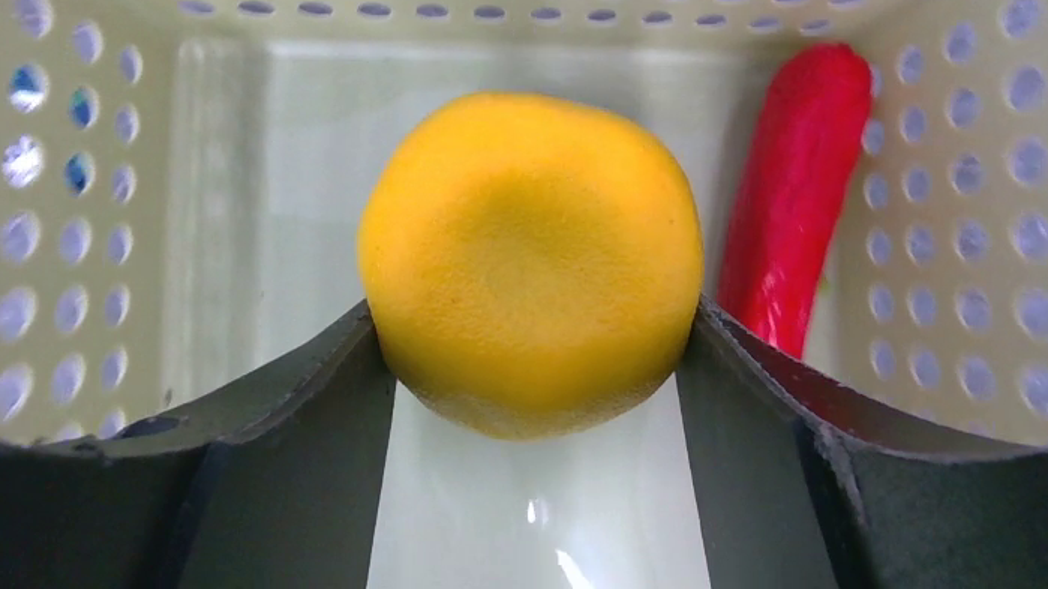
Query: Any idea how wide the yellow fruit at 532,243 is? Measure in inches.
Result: about 2.5 inches
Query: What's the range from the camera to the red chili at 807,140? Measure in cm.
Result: about 16.3 centimetres
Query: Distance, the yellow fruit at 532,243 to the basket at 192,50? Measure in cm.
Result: about 12.4 centimetres
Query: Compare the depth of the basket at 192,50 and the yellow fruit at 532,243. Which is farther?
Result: the basket
